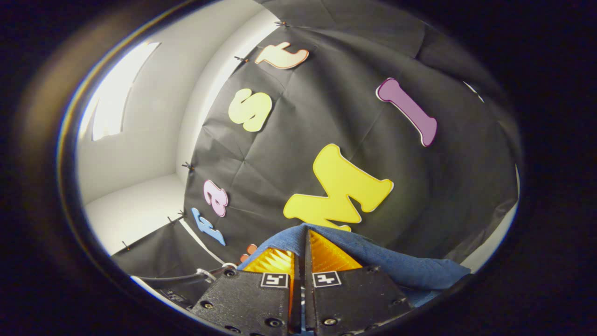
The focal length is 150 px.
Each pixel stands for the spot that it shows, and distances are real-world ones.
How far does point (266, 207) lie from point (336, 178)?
1.040 feet

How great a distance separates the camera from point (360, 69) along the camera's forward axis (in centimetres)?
39.7

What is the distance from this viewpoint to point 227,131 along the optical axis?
61.8 cm

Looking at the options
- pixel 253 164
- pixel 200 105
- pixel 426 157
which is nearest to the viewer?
pixel 426 157

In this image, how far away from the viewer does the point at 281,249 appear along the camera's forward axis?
0.104 meters

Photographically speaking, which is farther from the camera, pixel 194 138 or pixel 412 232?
pixel 194 138

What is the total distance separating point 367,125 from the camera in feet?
1.421

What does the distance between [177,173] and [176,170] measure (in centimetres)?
6.1

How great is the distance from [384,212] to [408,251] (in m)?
0.303

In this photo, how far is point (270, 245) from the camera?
111mm

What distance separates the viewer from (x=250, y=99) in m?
0.557

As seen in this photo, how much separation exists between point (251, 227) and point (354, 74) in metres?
0.861

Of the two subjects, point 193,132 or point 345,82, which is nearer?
point 345,82

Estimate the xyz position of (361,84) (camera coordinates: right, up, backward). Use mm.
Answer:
(220, 346, -411)

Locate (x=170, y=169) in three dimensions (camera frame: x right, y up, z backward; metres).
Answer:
(-1.886, 0.033, -1.595)

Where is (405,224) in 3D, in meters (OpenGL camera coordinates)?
(0.403, -0.228, -0.431)

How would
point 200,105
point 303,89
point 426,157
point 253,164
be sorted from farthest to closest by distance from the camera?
point 200,105
point 253,164
point 303,89
point 426,157

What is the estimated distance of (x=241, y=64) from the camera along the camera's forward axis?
0.561 metres

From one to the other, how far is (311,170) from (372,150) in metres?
0.218

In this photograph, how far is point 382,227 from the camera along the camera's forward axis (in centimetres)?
46.1

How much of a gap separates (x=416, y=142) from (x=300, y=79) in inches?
19.49

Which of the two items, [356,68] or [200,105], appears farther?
[200,105]

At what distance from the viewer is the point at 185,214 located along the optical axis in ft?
2.848
